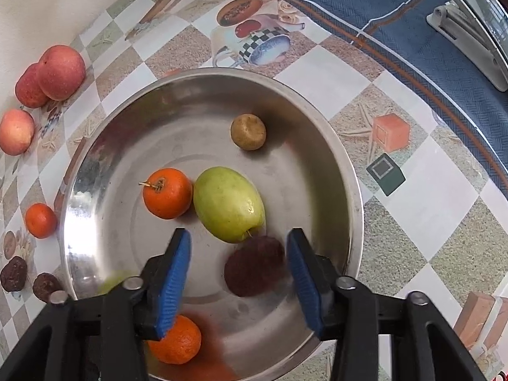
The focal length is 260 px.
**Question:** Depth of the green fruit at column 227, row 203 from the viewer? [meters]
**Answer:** I'd say 0.143 m.

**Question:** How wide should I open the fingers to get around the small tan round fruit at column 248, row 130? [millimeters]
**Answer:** Around 24 mm across.

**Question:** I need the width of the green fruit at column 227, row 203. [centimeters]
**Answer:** About 3.7 cm across.

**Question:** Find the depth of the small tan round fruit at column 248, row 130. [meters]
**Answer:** About 0.172 m from the camera.

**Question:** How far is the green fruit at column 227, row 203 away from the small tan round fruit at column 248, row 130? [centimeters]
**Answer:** The distance is about 5.5 cm.

